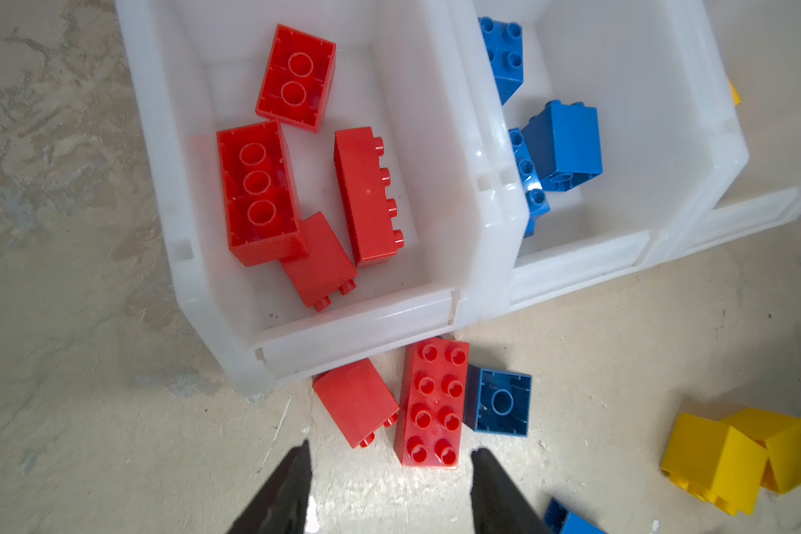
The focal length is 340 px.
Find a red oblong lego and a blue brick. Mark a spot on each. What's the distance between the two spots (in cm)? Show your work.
Red oblong lego: pixel (377, 241), depth ~ 17.0 cm
Blue brick: pixel (497, 391), depth ~ 18.8 cm
Offset in the image plane ~ 10.1 cm
Depth offset = 18.8 - 17.0 = 1.8 cm
Total distance = sqrt(offset in the image plane**2 + depth offset**2) = sqrt(10.1**2 + 1.8**2) = 10.3 cm
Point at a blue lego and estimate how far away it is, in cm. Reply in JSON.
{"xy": [561, 134], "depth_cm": 19.6}
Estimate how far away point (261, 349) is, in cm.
14.5
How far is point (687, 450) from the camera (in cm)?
21.6
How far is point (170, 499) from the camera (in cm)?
17.2
